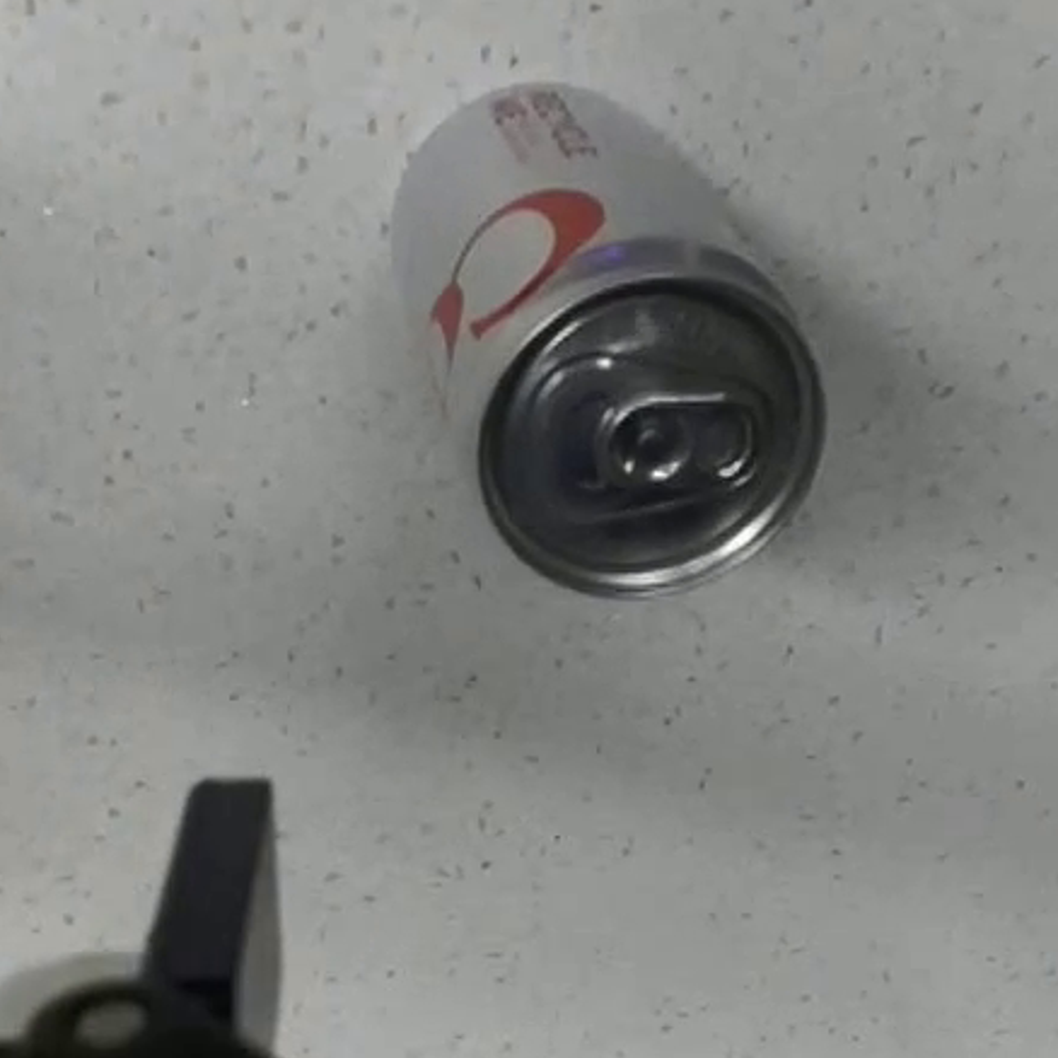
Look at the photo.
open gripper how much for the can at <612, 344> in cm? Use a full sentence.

In reality, the can at <612, 344> is 5 centimeters wide.

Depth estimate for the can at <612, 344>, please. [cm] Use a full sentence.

The range from the camera to the can at <612, 344> is 26 centimeters.

